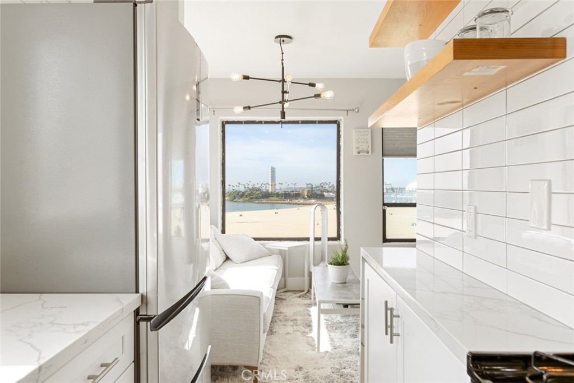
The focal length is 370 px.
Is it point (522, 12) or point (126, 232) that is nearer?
point (522, 12)

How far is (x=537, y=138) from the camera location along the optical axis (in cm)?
97

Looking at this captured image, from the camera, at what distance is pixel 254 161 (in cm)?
494

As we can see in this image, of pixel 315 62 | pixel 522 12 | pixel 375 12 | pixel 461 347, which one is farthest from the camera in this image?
pixel 315 62

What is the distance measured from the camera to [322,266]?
4008 mm

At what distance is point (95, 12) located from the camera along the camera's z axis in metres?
1.26

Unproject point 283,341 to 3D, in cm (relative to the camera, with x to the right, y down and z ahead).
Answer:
(-3, 122, 297)

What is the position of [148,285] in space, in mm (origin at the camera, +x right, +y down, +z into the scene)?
(-483, 328, 1273)

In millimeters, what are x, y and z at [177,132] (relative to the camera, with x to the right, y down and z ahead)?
(-415, -223, 1386)

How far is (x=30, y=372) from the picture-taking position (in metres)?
0.72

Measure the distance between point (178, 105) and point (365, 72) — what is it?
3.49 metres

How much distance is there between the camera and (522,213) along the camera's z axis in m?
1.04

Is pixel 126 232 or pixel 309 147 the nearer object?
pixel 126 232

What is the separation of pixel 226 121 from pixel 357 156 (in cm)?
179

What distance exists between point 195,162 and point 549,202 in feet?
4.09

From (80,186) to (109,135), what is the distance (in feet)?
0.66

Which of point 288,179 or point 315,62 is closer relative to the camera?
point 315,62

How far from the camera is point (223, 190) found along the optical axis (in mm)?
4898

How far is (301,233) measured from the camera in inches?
195

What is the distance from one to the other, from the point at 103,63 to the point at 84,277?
74cm

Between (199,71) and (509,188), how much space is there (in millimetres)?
1303

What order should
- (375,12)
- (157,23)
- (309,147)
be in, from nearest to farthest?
(157,23), (375,12), (309,147)

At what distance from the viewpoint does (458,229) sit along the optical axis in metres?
1.47
